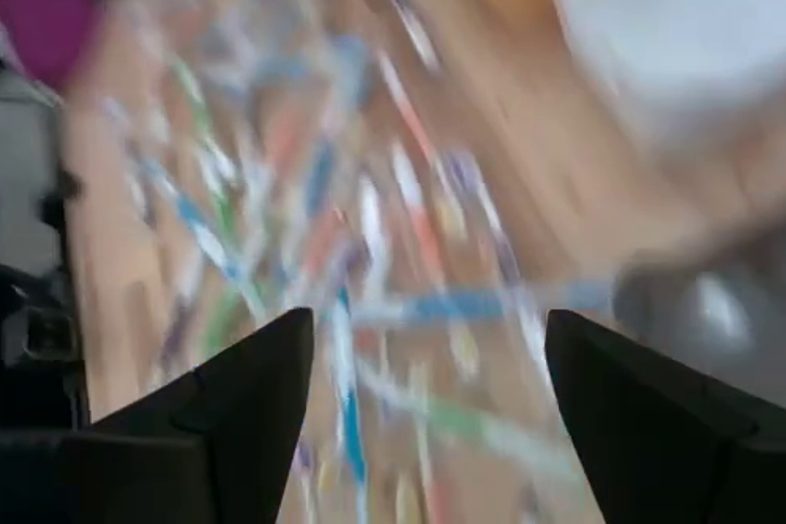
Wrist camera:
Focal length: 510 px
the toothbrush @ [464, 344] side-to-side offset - right 4.1 cm
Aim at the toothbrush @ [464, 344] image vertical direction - down
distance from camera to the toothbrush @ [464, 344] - 32.4 cm
